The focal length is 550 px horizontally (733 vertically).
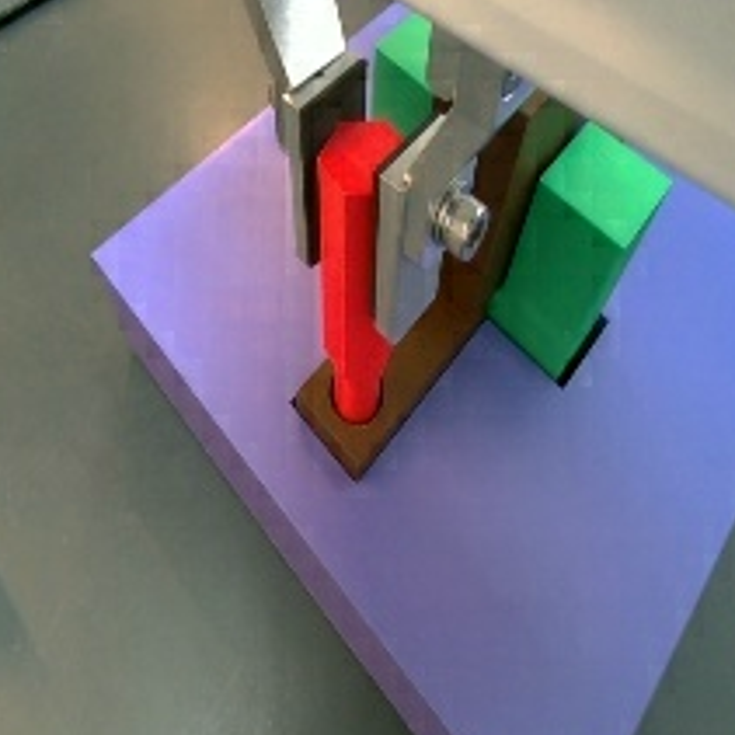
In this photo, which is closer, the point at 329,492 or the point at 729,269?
the point at 329,492

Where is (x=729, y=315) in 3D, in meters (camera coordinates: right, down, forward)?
(0.144, -0.015, 0.225)

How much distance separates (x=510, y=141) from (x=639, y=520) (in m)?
0.10

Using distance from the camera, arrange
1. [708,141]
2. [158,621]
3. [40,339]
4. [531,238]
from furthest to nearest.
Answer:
[40,339]
[158,621]
[531,238]
[708,141]

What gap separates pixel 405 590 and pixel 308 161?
10.2 cm

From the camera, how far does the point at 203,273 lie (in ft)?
0.71

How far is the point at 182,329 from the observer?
207mm

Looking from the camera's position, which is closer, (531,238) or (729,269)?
(531,238)

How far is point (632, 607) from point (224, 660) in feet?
0.48

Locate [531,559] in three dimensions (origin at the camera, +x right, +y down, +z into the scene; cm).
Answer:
(5.3, 4.7, 17.9)

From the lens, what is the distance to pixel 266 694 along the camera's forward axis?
0.21 meters

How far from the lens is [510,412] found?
20.1 centimetres

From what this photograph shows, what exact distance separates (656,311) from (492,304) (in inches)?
2.69

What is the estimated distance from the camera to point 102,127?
32.5 centimetres

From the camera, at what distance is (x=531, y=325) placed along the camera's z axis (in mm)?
203

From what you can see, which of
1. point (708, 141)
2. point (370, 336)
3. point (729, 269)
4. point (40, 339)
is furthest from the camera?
point (40, 339)

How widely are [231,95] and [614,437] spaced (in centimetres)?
27.0

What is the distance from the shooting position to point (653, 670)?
16.8 centimetres

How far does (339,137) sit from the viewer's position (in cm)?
13.7

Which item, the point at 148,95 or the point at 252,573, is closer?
the point at 252,573

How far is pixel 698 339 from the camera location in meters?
0.22

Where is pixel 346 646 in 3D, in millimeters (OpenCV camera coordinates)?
(-8, 84, 215)

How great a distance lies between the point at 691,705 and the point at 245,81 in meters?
0.34
